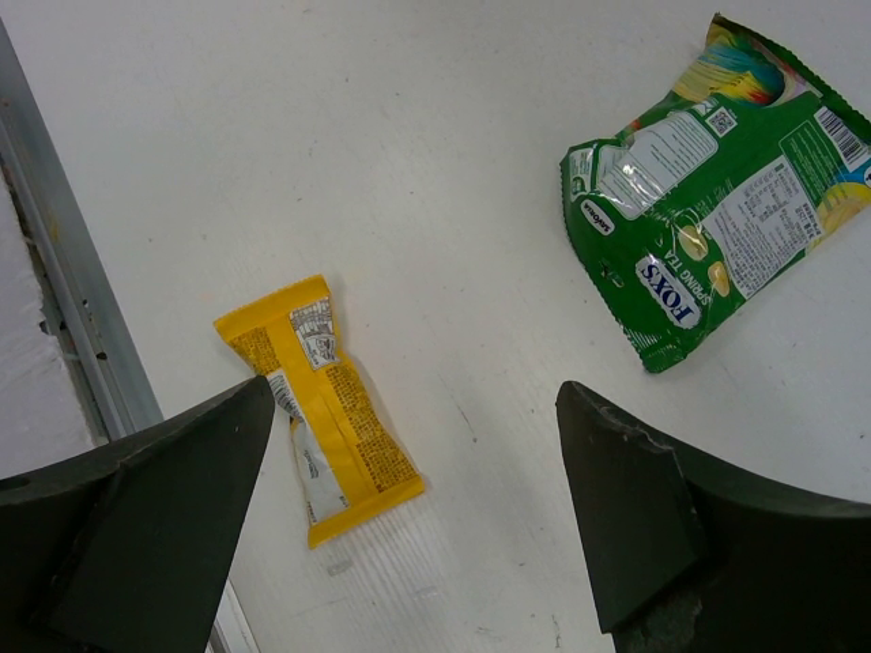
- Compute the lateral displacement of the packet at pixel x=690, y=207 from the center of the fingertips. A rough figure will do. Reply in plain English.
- 13 cm to the right to line up with the packet at pixel x=690, y=207.
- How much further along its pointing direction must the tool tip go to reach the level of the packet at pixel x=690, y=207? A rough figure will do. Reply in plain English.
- I'd say 14 cm.
